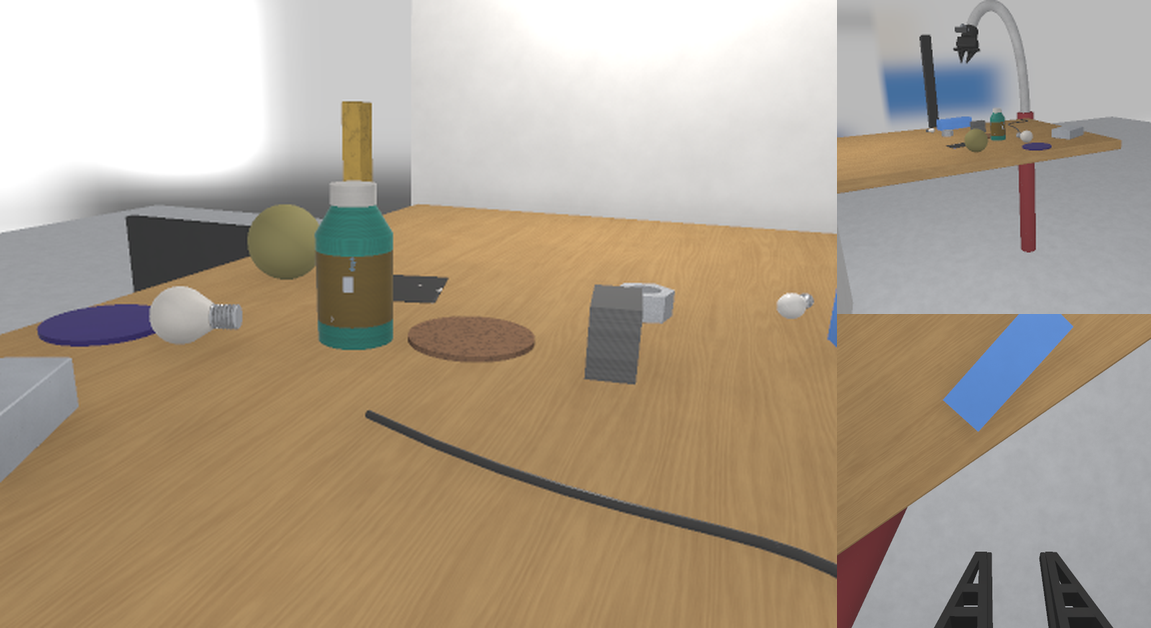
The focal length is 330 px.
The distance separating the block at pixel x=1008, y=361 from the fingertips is 24.9 centimetres.
